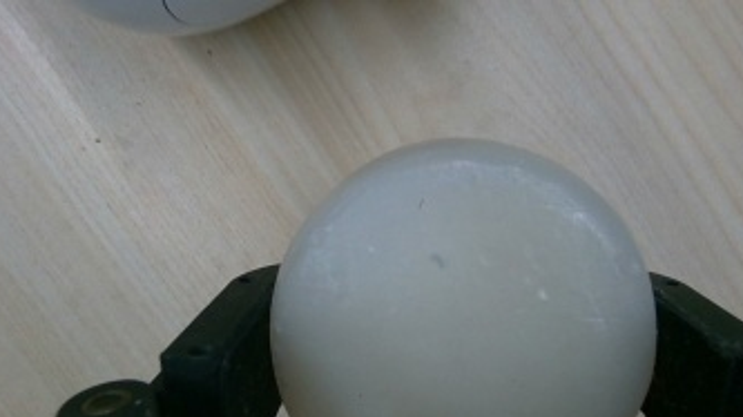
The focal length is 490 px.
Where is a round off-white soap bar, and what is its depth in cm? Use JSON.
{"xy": [465, 326], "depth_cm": 7.2}
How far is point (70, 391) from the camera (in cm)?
15.0
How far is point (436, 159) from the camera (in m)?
0.07
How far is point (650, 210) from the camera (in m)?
0.16
